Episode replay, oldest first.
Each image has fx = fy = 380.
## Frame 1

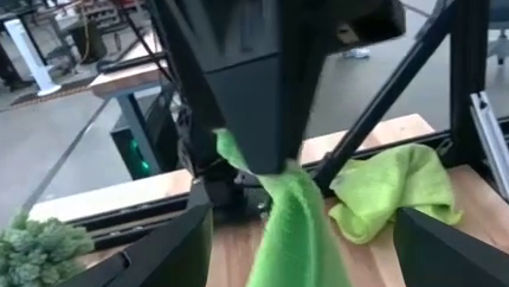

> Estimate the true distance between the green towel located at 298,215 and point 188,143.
About 40.7 cm.
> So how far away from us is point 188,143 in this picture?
51.6 cm or so.
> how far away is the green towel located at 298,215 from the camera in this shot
Approximately 12.3 cm.
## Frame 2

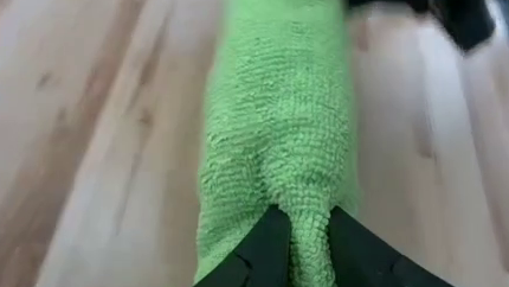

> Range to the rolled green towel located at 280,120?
It's 10.9 cm away.
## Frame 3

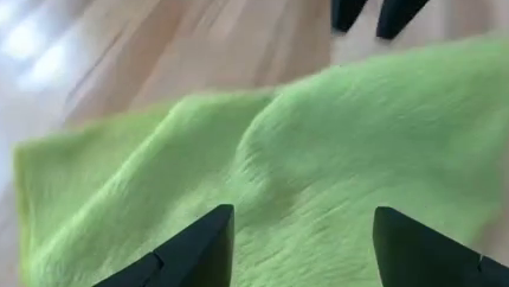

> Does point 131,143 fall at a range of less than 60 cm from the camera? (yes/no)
Yes
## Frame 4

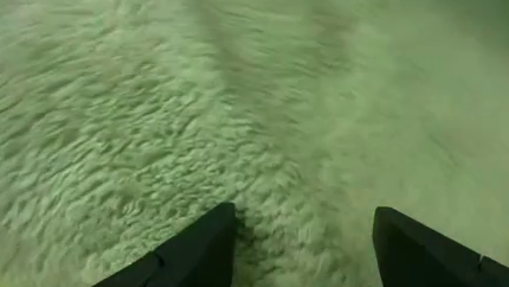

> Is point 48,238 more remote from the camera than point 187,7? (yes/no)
No
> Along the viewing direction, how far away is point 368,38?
I'd estimate 13.9 cm.
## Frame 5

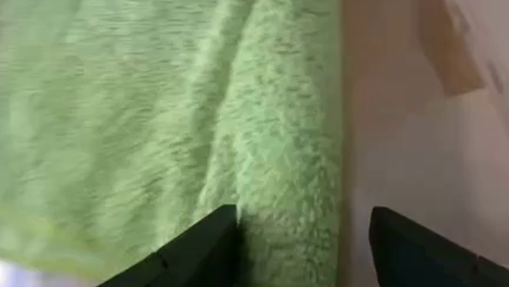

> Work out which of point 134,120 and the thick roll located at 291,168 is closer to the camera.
The thick roll located at 291,168.
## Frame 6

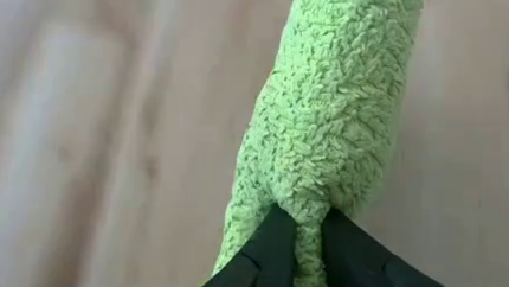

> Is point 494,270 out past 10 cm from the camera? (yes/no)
Yes
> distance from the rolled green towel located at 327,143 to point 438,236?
Just about 7.0 cm.
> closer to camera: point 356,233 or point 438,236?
Looks like point 356,233.
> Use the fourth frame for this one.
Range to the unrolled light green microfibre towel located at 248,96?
12.1 cm from the camera.
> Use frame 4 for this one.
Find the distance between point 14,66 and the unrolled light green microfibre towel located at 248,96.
I get 6.7 cm.
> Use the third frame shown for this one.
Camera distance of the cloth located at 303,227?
It's roughly 20.7 cm from the lens.
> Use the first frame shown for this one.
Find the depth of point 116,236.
59.7 cm or so.
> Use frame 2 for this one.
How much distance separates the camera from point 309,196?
Around 9.4 cm.
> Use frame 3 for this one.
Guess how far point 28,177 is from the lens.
It's about 23.9 cm away.
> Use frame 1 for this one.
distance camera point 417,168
Maybe 48.3 cm.
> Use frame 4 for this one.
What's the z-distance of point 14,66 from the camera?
I'd estimate 11.3 cm.
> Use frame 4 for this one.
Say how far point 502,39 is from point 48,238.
Just about 17.5 cm.
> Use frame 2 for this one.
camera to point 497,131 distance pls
I'd estimate 27.8 cm.
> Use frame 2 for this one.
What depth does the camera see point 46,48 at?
Estimated at 14.9 cm.
